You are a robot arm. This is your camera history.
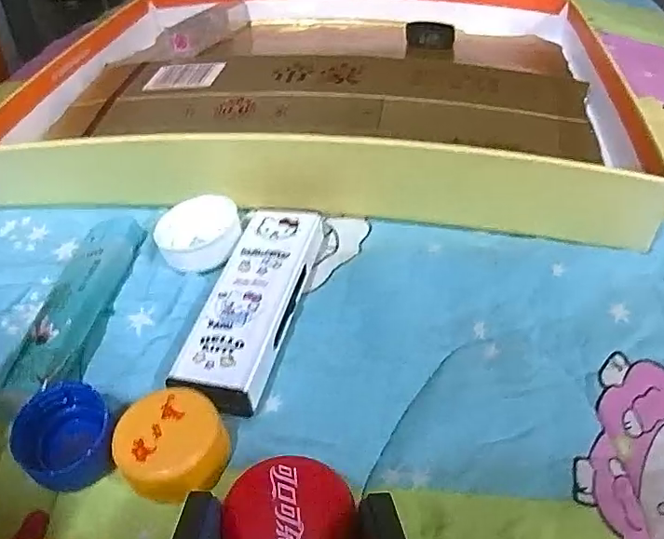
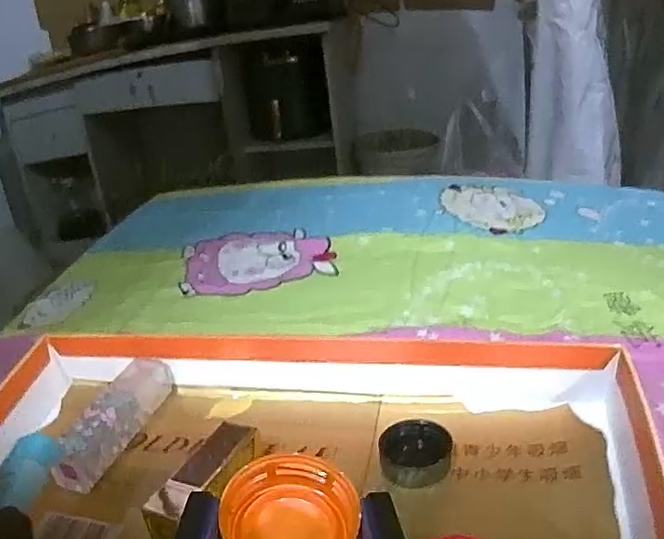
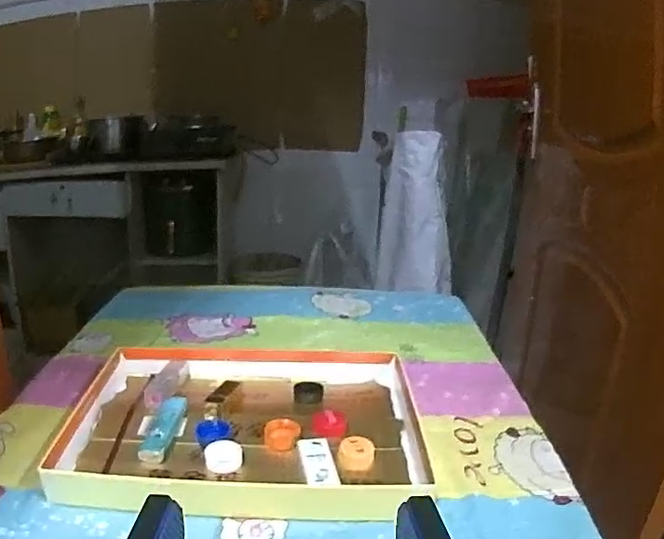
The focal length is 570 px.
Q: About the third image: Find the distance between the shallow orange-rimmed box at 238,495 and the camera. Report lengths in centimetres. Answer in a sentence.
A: Relative to the camera, the shallow orange-rimmed box at 238,495 sits at a depth of 38.1 cm.
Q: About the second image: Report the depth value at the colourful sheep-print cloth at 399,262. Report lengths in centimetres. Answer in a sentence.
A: Relative to the camera, the colourful sheep-print cloth at 399,262 sits at a depth of 39.5 cm.
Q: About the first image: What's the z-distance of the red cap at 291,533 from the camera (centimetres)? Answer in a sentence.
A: The estimated depth of the red cap at 291,533 from the camera is 10.7 cm.
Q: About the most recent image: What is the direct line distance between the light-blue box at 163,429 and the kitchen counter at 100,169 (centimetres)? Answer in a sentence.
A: The straight-line distance between the light-blue box at 163,429 and the kitchen counter at 100,169 is 164.1 cm.
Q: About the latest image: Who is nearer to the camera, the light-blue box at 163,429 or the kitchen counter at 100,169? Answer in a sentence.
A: Of the light-blue box at 163,429 and the kitchen counter at 100,169, the shallower in depth is the light-blue box.
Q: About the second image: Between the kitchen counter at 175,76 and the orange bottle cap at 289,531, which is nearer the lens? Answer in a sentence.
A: Looking at the orange bottle cap at 289,531 and the kitchen counter at 175,76, what sits nearer the lens is the orange bottle cap.
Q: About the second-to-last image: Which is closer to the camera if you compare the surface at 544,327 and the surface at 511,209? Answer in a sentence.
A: The nearer to the camera, of the surface at 544,327 and the surface at 511,209, is the surface at 544,327.
